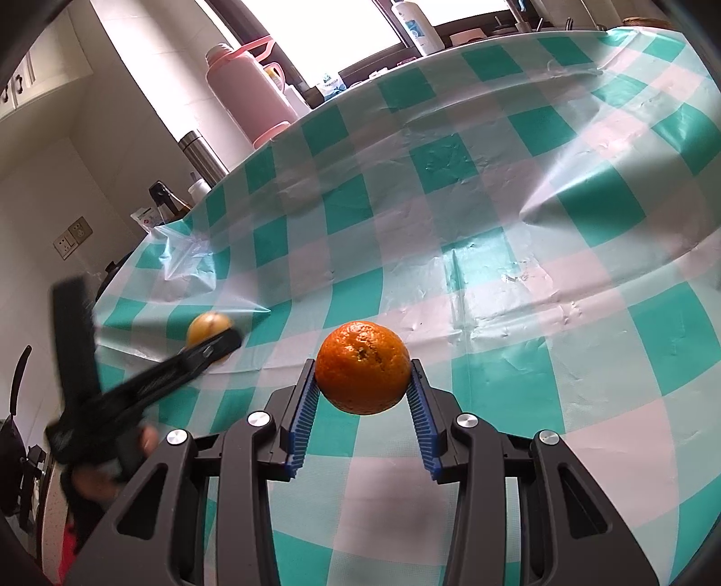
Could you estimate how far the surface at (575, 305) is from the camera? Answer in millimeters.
125

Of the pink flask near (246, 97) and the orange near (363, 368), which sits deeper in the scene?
pink flask

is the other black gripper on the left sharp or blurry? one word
Blurry

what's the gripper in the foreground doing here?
Picking up an orange

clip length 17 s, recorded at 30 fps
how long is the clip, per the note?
The clip is 17 s long.

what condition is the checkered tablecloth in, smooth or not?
Wrinkled and creased

